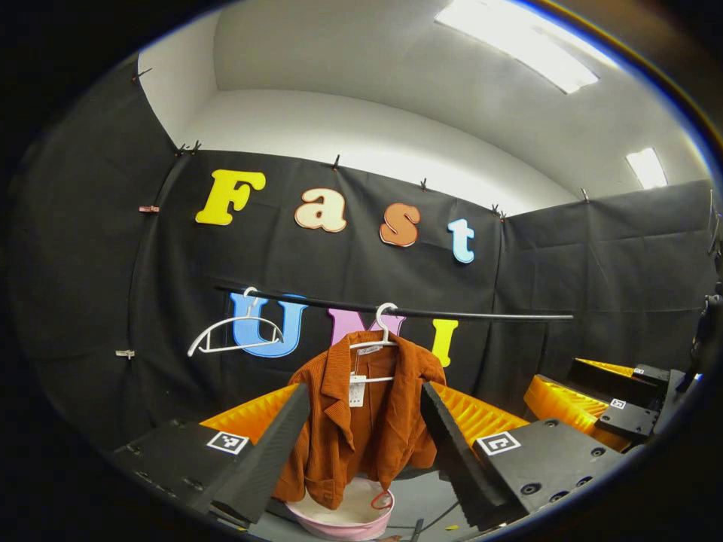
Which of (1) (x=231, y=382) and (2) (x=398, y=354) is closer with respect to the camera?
(2) (x=398, y=354)

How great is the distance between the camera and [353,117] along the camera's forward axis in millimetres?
1674

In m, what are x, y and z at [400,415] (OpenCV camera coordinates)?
(0.085, 0.367, 0.445)

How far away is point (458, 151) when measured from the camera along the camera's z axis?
178.6 cm

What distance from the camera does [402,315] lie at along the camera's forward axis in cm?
47.9

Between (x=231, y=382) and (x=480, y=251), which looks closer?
(x=231, y=382)

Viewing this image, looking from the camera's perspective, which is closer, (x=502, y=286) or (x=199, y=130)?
(x=502, y=286)

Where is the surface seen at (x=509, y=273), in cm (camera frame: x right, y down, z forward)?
(75.0, 1.2, 105.9)

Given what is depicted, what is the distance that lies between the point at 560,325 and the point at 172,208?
1943 mm

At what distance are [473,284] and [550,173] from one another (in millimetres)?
2186

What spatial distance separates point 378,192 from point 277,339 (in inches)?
36.11

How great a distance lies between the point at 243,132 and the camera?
141.2 cm

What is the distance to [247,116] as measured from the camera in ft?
4.744

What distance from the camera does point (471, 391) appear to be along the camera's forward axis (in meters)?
1.087

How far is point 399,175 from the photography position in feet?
4.052

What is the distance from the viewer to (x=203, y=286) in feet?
2.865

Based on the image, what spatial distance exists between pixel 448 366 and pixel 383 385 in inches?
29.70

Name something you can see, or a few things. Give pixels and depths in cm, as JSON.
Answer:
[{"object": "jacket", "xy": [358, 415], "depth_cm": 46.7}]
